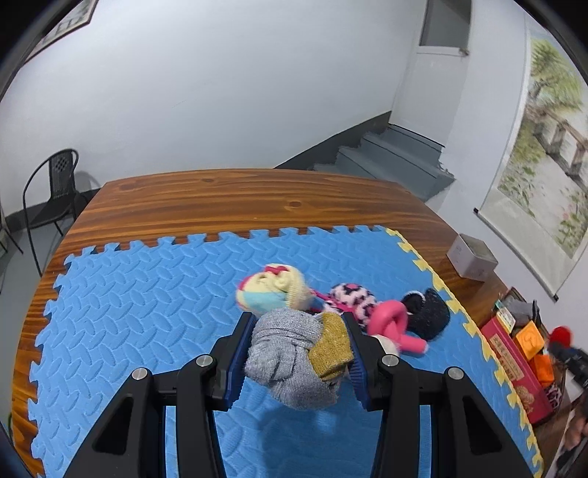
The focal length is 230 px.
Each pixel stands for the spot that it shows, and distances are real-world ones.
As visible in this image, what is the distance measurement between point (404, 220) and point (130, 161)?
6.176 feet

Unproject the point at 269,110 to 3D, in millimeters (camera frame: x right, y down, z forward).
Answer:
(-212, -1132, 1444)

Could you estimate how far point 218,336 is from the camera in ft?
0.640

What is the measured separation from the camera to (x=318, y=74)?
1319 mm

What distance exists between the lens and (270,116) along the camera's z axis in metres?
1.480

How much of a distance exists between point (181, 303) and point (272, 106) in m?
1.716

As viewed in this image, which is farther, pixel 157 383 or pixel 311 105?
pixel 311 105

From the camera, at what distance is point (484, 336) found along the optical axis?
239mm

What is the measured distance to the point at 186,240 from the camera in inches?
11.35

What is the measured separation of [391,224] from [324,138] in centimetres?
159.0

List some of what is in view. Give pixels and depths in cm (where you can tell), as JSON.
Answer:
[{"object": "red box", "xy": [515, 371]}, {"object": "pink-and-black patterned roll", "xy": [353, 300], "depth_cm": 20.8}, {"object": "pink knotted toy", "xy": [391, 324], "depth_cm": 18.8}, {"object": "small grey box", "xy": [472, 257], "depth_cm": 35.3}, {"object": "black fuzzy roll", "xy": [428, 313], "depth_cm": 20.9}, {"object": "blue foam mat", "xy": [147, 294], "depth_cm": 20.9}]

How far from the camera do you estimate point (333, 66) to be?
128.9 centimetres

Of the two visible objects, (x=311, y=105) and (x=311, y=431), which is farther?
(x=311, y=105)

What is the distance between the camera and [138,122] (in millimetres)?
1125

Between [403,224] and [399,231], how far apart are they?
4.8 centimetres

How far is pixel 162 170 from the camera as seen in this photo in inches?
57.78

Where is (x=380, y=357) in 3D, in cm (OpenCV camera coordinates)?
(3.1, 3.7, 7.6)

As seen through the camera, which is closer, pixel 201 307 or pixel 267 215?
pixel 201 307
